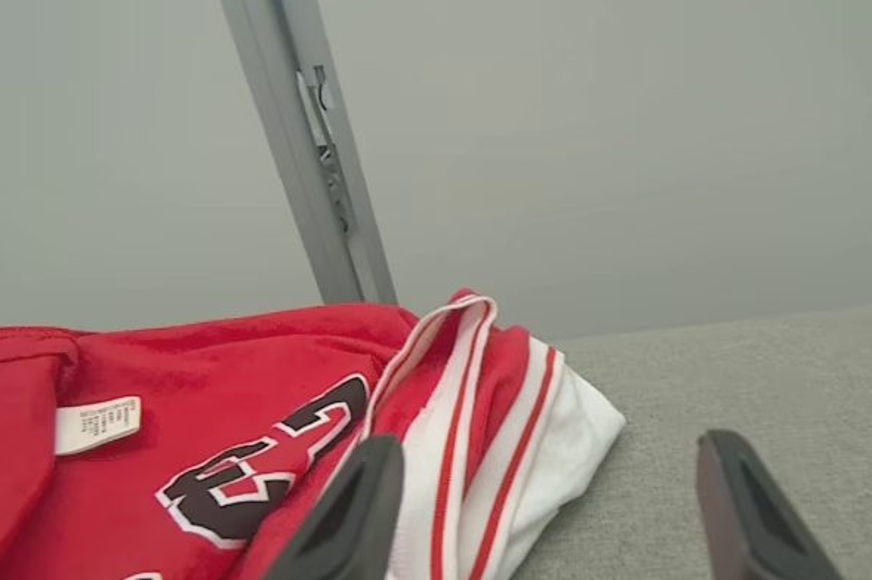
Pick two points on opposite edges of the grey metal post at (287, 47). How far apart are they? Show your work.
True span ≈ 7.2 cm
Edges: (241, 60), (326, 38)
Span in the image = sqrt((326 - 241)^2 + (60 - 38)^2) = 88 px
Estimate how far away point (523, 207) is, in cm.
64.2
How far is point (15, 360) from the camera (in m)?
0.285
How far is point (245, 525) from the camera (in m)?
0.230
